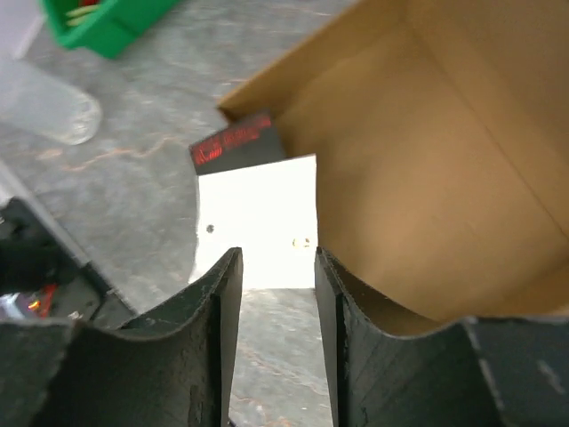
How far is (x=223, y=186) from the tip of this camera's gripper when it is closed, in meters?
0.147

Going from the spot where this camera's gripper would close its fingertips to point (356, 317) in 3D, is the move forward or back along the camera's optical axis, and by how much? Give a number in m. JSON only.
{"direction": "back", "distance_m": 0.072}

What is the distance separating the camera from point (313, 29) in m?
0.343

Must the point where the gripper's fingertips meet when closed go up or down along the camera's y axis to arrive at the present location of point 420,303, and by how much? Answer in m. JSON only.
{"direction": "down", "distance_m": 0.057}

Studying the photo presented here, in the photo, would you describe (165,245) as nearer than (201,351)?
No

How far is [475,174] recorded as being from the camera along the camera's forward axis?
11.32 inches

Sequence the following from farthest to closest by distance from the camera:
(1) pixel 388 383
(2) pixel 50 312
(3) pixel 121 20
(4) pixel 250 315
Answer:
(2) pixel 50 312, (3) pixel 121 20, (4) pixel 250 315, (1) pixel 388 383

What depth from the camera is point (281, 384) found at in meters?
0.323

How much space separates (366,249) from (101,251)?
0.299m

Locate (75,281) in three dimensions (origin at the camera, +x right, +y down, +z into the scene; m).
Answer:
(-0.240, 0.078, 0.398)

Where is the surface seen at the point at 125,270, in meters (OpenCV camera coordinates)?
(-0.176, 0.064, 0.388)

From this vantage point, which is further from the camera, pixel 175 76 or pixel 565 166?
pixel 175 76

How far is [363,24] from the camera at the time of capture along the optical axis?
11.42 inches

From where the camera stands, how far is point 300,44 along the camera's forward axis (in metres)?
0.277

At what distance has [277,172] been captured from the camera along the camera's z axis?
26.5cm

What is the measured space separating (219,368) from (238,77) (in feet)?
1.084

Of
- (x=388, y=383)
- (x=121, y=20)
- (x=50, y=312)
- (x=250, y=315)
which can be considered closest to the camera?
(x=388, y=383)

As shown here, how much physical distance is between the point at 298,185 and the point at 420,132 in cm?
12.8

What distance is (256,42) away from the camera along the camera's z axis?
361mm

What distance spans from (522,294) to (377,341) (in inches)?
10.85

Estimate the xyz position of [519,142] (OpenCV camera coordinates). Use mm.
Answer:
(192, -58, 279)

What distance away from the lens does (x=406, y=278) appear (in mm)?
297

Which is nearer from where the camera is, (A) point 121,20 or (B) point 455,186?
(B) point 455,186

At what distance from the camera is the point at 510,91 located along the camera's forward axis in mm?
272

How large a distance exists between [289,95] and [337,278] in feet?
0.861

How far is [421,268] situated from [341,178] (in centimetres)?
10.5

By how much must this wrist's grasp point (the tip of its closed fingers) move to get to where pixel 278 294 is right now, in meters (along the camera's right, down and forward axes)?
(-0.002, 0.058, 0.182)
